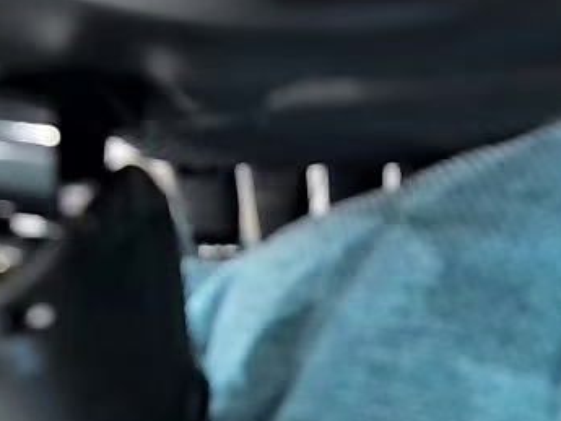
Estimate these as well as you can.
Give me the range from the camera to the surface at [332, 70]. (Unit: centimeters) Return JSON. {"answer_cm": 6.3}
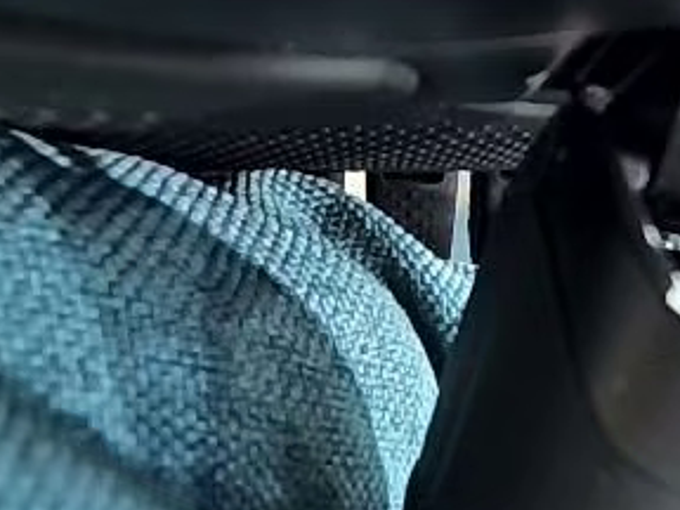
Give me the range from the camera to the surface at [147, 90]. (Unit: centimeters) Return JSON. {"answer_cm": 7.9}
